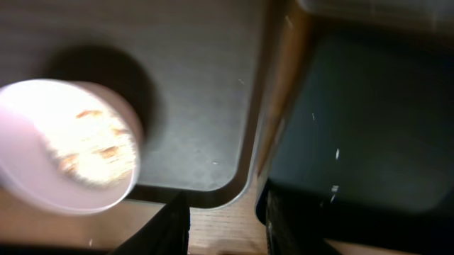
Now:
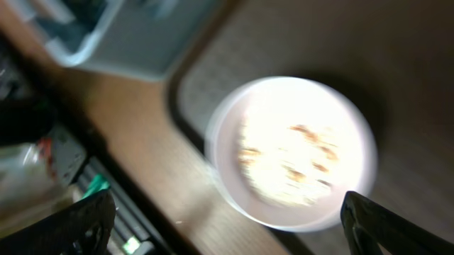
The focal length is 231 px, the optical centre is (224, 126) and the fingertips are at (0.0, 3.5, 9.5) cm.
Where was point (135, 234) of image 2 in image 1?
out of view
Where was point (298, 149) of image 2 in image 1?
[96, 130]
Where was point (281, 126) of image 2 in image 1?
[71, 119]
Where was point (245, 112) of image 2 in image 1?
[37, 130]
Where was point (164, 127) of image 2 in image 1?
out of view
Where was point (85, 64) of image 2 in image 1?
out of view
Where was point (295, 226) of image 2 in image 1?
[129, 186]
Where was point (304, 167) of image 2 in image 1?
[111, 140]
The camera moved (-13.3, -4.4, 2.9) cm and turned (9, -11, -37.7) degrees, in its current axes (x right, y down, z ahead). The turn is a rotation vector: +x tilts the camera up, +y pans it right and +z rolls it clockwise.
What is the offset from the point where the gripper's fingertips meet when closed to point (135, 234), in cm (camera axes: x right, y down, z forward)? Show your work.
In image 1: out of view, so can't triangulate
Depth: about 28.1 cm
Right of the camera: about -10.9 cm
Down from the camera: about 13.3 cm
From the fingertips = (right, down, depth) - fingertips = (-10.9, 13.3, 28.1) - (0.0, 3.5, 9.5) = (-10.9, 9.8, 18.6) cm
Is that point where the fingertips would close? no
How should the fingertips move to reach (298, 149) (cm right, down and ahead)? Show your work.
In image 1: (96, 130)
Lens distortion: small
Corrected for the turn = (96, 130) rotated by (-9, 11, 37.7) degrees = (158, 103)
Shift in x = 158 - 298 = -140 px
Pixels from centre = 158 - 224 = -66 px
Depth = (focal length * move right - pixels from centre * move ahead) / shift = (231 * (-13.3) - (-66) * 2.9) / (-140) = (-3072.3 - (-191.4)) / (-140) = -2880.9 / (-140) = 20.6 cm
Right of the camera = (x - centre x) * depth / focal length = (298 - 224) * 20.6 / 231 = 6.6 cm
Down from the camera = (y - centre y) * depth / focal length = (149 - 126) * 20.6 / 231 = 2.1 cm
From the fingertips = (right, down, depth) - fingertips = (6.6, 2.1, 20.6) - (0.0, 3.5, 9.5) = (6.6, -1.4, 11.1) cm
Is that point where the fingertips would close? no
